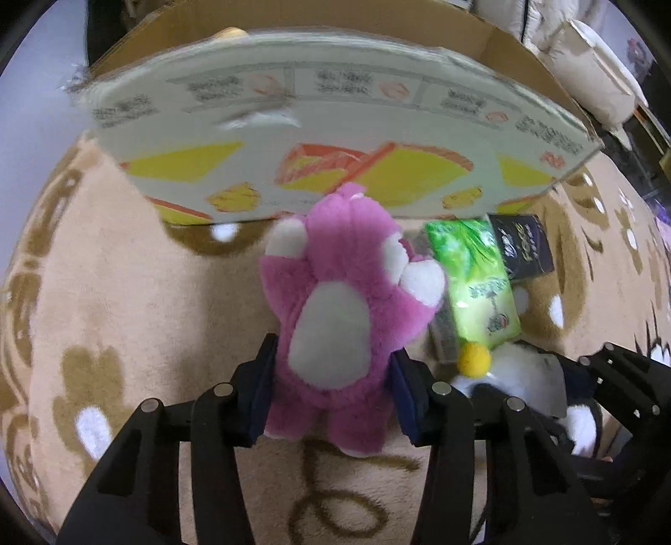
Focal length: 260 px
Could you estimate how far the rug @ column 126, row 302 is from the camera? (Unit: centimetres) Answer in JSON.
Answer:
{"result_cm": 12.3}
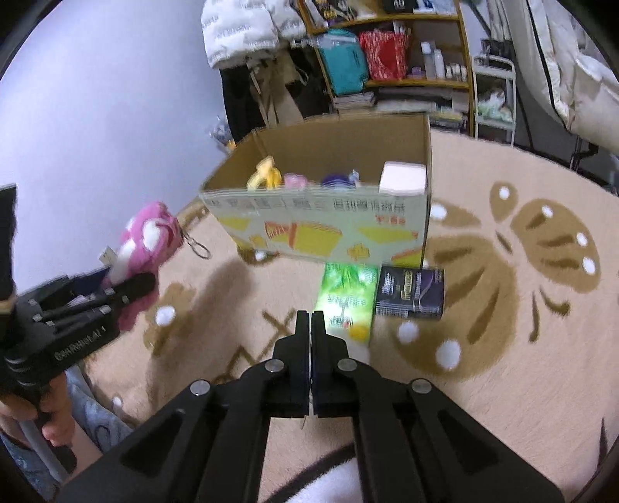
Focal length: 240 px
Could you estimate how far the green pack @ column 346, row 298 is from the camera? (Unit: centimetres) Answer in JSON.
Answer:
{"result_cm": 20.9}
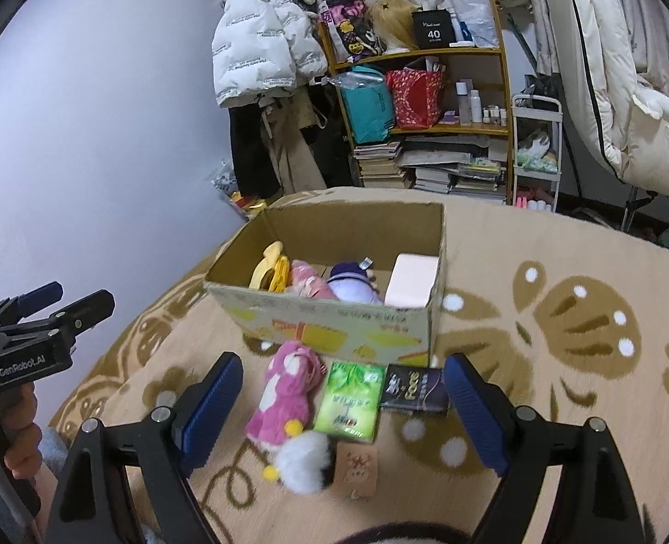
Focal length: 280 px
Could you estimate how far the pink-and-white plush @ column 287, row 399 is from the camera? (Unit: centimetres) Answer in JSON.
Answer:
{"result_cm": 24.2}
